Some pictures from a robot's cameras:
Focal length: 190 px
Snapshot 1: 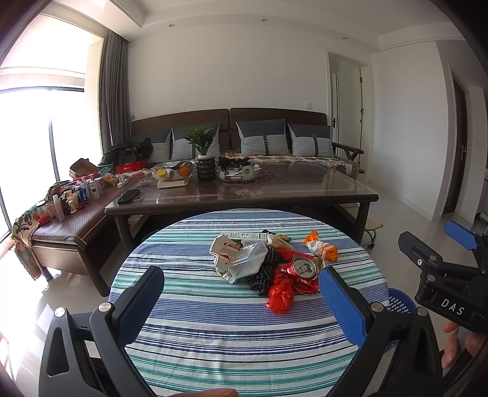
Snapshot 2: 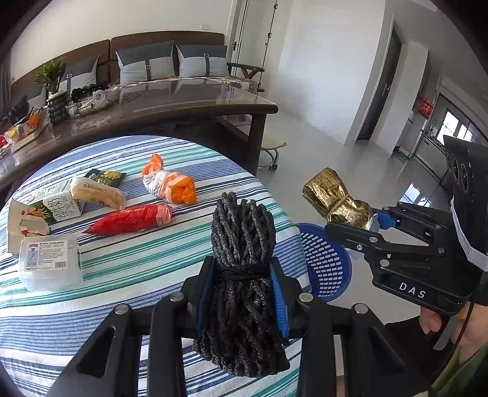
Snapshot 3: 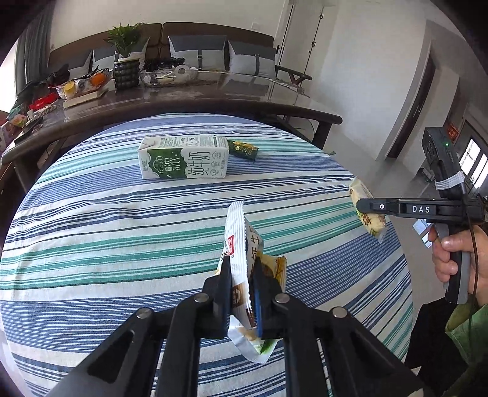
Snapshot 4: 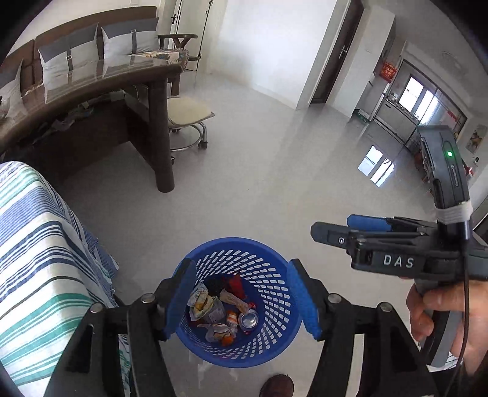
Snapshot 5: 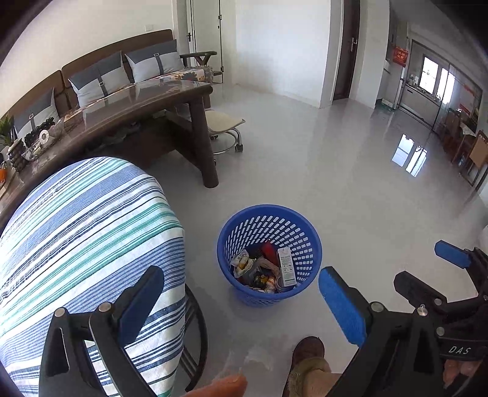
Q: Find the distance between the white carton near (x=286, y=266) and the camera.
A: Around 52.3 centimeters.
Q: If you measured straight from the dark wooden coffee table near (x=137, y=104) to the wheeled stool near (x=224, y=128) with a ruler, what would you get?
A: Around 46.8 centimeters.
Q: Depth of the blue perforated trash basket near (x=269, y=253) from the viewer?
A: Around 58.5 centimeters.
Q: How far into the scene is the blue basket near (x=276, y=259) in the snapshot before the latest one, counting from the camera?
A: Around 37.1 centimeters.
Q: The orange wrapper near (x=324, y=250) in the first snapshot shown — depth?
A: Around 42.7 centimeters.
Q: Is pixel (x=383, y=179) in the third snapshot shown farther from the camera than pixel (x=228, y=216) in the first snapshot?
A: Yes.
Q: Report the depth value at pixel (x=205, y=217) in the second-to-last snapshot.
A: Around 68.6 centimeters.
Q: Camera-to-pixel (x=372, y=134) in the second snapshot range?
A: Around 242.8 centimeters.
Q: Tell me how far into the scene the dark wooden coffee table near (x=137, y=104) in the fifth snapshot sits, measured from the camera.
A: Around 43.8 centimeters.
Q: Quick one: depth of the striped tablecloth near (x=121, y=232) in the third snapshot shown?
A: Around 17.1 centimeters.
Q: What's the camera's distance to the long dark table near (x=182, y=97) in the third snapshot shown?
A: Around 42.2 centimeters.
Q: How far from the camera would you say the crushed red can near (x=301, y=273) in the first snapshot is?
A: Around 33.6 centimeters.
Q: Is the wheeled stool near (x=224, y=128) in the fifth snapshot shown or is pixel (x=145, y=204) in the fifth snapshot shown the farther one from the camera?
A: The wheeled stool near (x=224, y=128) in the fifth snapshot shown.
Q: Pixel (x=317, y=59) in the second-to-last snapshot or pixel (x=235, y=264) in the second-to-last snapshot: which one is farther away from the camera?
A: Pixel (x=317, y=59) in the second-to-last snapshot.
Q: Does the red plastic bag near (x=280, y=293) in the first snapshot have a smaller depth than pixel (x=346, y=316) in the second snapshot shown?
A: No.
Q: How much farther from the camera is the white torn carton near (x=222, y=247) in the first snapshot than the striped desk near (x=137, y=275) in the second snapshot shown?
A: 22.0 centimeters.
